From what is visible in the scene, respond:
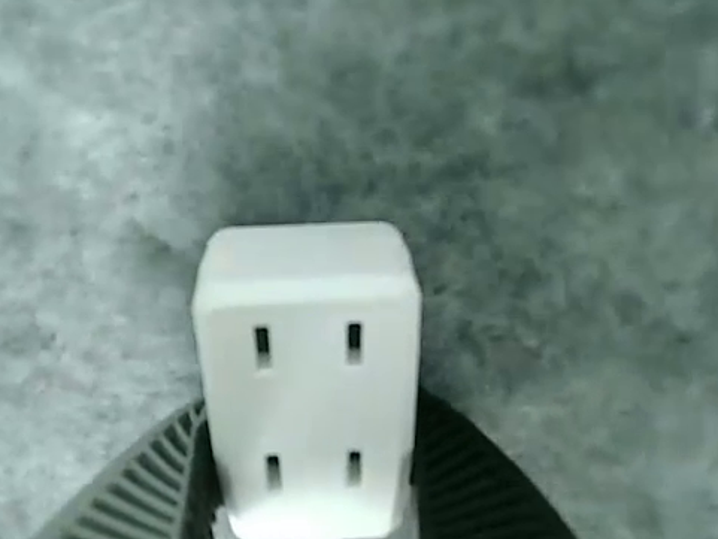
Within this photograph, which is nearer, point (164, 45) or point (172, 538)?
point (172, 538)

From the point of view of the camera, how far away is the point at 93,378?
0.130 m

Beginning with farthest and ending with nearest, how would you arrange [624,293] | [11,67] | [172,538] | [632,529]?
[632,529]
[624,293]
[11,67]
[172,538]

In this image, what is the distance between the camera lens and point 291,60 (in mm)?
110

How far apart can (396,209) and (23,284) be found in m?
0.069

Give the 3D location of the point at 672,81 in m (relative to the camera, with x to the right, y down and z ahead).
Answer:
(0.052, -0.031, 0.116)

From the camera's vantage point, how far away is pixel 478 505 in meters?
0.092

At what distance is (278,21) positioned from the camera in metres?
0.107

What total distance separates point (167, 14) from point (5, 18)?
0.025 metres

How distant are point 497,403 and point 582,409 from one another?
18mm

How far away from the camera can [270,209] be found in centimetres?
11.9

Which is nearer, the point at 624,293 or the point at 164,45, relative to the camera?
the point at 164,45

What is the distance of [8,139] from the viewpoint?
0.364 feet

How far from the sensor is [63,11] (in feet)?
0.342

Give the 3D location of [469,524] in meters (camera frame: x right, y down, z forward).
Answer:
(0.014, 0.034, 0.088)

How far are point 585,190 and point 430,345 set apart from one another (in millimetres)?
40

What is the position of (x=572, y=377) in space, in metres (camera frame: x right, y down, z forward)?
(0.043, 0.022, 0.137)

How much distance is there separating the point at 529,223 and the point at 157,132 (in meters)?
0.067

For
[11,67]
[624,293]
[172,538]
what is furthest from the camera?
[624,293]

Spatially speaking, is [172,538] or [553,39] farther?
[553,39]

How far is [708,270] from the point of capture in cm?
13.0

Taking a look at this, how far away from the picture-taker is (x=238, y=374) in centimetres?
9.7
